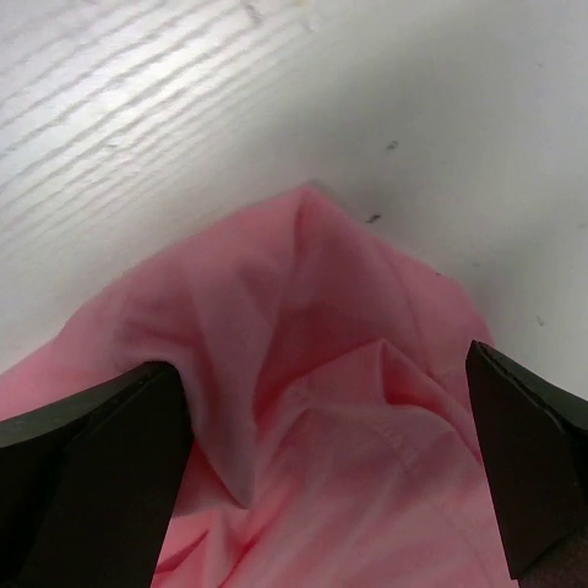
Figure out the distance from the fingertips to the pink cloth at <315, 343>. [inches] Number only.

0.3

